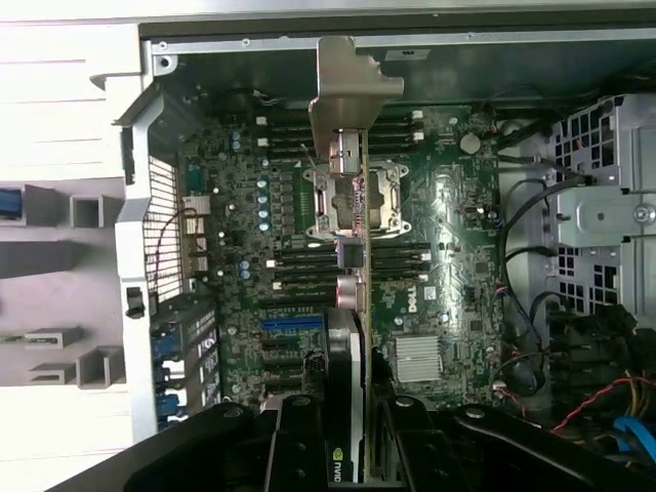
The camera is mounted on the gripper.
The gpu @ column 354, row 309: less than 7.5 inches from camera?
Yes.
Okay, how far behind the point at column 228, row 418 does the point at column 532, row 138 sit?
Around 12.8 inches.
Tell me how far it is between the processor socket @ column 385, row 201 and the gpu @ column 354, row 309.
Around 10.2 inches.
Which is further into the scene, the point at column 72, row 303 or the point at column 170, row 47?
The point at column 72, row 303.
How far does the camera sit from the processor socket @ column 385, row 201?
Around 15.5 inches.
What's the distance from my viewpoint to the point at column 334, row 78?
Around 4.7 inches.
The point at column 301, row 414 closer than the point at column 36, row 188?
Yes.
